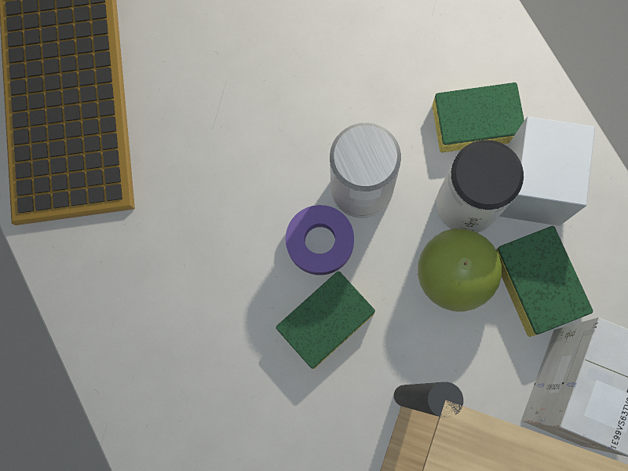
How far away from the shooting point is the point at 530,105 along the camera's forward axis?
85.4 cm

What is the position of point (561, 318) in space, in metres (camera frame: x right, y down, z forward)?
(0.243, 0.081, 0.772)

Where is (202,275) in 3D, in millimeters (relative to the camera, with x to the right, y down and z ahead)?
(-117, 43, 830)

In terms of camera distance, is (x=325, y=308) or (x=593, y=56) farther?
(x=593, y=56)

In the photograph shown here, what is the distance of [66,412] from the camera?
4.728 feet

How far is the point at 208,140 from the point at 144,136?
0.07 meters

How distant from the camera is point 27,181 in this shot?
0.84 meters

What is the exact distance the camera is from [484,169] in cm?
71.6

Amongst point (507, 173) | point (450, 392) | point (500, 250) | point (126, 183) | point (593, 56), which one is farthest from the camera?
point (593, 56)

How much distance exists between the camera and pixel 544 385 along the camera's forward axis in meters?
0.76

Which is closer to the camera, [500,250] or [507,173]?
[507,173]

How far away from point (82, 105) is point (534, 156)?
0.48m

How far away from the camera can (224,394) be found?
806mm

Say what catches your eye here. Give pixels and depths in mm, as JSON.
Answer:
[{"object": "can", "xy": [363, 169], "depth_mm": 720}, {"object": "sponge", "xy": [325, 319], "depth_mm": 789}]

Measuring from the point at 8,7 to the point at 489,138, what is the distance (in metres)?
0.55

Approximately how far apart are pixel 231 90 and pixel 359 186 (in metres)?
0.23

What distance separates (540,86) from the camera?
85.8cm

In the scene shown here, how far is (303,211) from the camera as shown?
82.0cm
